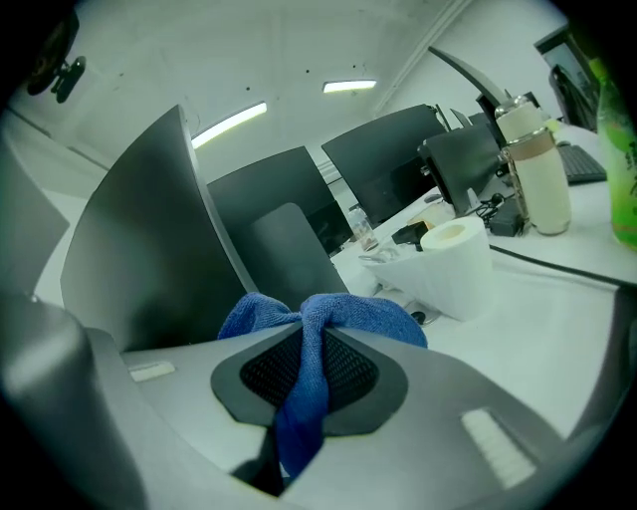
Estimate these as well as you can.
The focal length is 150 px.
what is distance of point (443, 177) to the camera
0.34m.
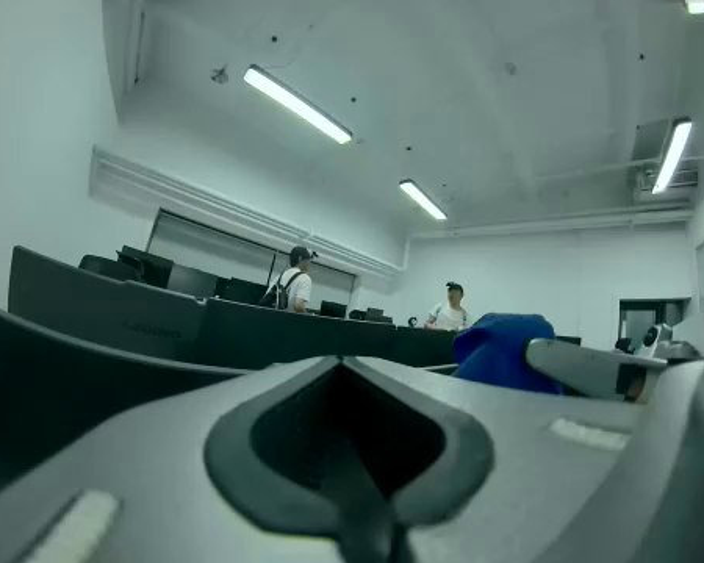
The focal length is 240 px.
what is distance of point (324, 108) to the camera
2.31m.
